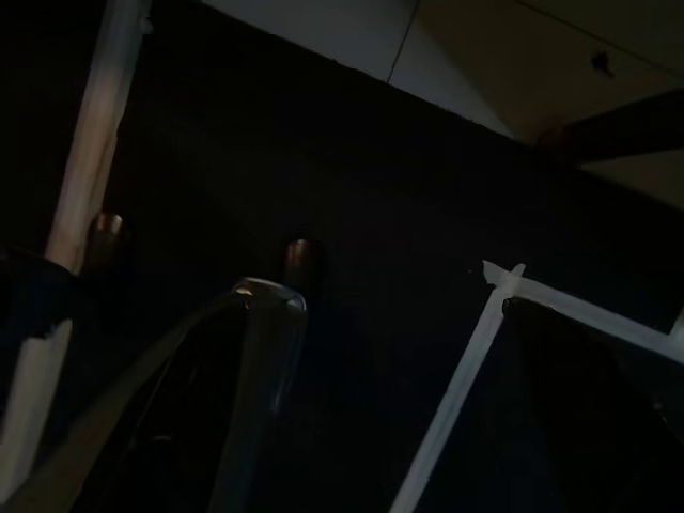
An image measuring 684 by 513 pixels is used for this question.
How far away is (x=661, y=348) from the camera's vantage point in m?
0.714

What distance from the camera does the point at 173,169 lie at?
25.27 inches

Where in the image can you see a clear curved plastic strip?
[252, 322]

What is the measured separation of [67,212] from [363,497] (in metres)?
0.665

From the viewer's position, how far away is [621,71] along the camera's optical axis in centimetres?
65.8

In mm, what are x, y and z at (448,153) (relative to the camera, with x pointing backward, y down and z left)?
(-659, -150, -160)

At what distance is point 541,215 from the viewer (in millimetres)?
676

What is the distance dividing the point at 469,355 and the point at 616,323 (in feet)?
0.807

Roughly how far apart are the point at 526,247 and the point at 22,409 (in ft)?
2.759

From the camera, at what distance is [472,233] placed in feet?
2.216

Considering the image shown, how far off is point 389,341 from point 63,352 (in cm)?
51.5

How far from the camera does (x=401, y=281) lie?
2.239ft

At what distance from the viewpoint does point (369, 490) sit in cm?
73.8

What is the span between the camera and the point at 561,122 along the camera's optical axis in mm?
661

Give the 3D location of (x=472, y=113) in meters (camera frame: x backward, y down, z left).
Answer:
(-0.654, -0.210, -0.196)
